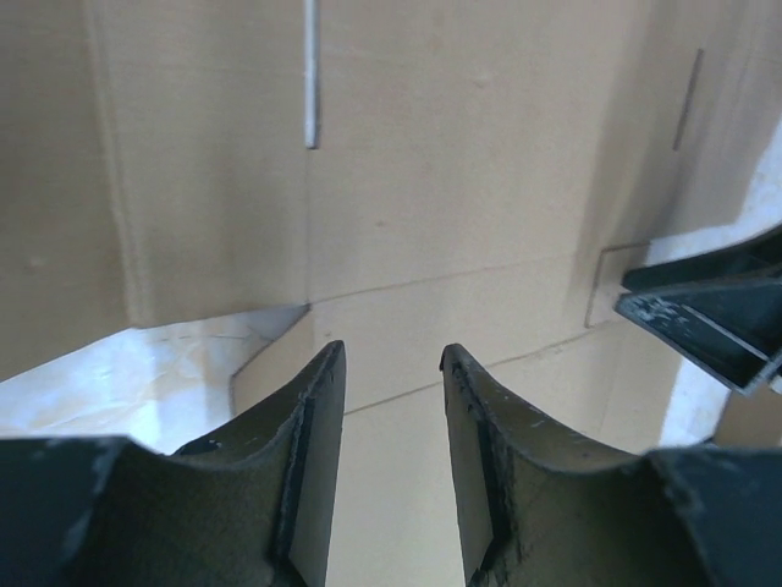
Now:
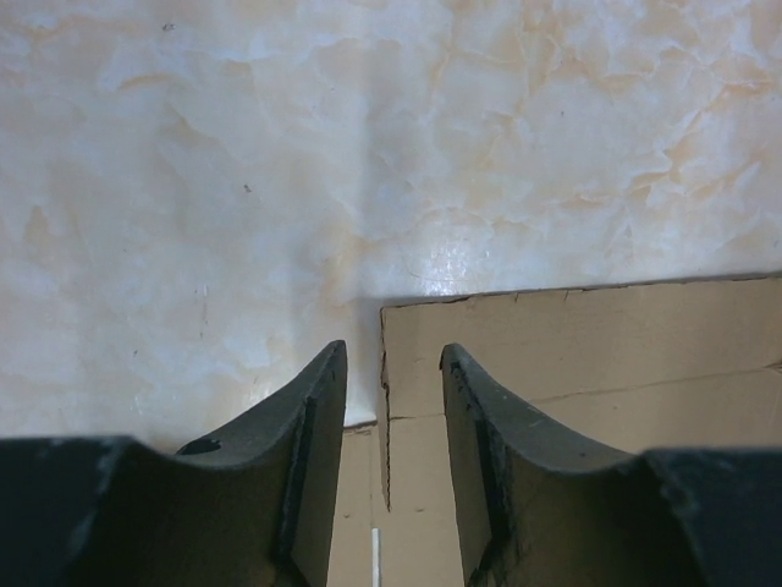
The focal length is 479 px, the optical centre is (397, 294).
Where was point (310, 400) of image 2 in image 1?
on the gripper
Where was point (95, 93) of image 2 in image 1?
out of view
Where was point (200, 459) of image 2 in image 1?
on the gripper
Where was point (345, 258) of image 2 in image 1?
out of view
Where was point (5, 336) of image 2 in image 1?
out of view
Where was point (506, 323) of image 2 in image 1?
out of view
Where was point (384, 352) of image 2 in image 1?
out of view
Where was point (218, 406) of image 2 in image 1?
out of view
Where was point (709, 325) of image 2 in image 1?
out of view
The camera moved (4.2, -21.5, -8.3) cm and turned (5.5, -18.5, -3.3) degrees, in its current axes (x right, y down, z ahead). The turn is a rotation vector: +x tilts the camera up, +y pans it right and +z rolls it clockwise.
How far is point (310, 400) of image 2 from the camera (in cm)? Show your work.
In image 1: it moves with the camera, so can't triangulate
Depth by eye: about 9.9 cm
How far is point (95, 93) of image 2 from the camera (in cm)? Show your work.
In image 1: out of view, so can't triangulate
Depth by eye: about 16.2 cm
